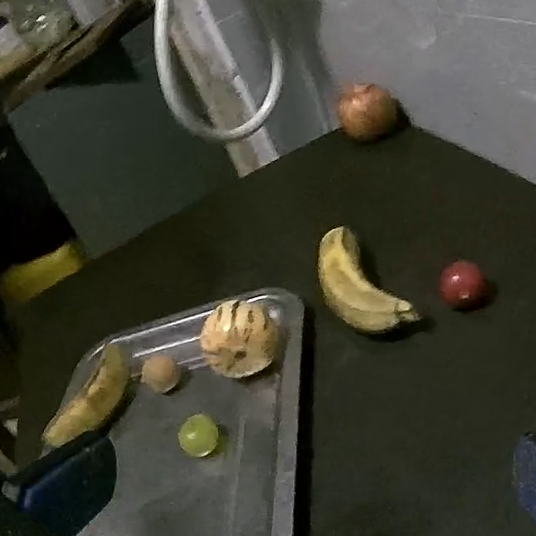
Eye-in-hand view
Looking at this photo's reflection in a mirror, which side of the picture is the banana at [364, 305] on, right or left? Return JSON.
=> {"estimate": "left"}
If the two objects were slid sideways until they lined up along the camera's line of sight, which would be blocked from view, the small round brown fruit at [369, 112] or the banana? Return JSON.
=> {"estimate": "the small round brown fruit"}
